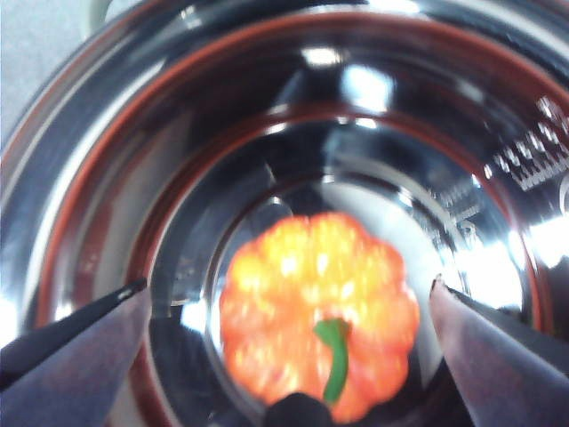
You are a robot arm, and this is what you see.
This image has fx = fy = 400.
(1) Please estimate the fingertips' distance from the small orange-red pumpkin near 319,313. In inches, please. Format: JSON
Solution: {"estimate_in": 0.5}
